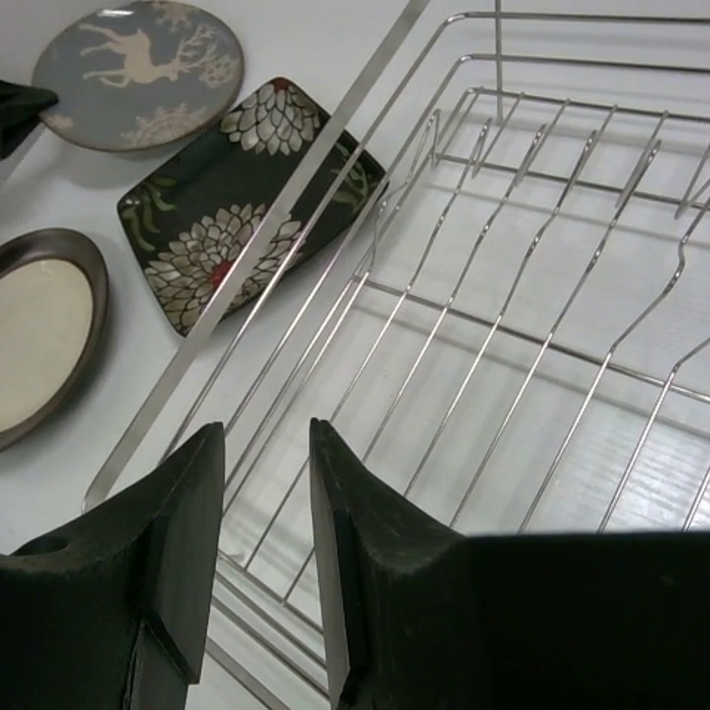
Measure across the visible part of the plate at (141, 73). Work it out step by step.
Actual size ≈ 18.7 cm
Opposite edges: (59, 95), (241, 50)
Apparent size = √((241 - 59)² + (95 - 50)²) = 187 px
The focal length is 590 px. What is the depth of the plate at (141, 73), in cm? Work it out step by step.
Depth = focal length × actual size / apparent size = 590 × 18.7 / 187 = 59.0 cm
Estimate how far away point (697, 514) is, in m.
0.278
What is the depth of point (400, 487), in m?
0.339
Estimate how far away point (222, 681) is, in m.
0.334
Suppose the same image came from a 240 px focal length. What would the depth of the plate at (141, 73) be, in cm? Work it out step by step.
Depth = focal length × actual size / apparent size = 240 × 18.7 / 187 = 24.0 cm
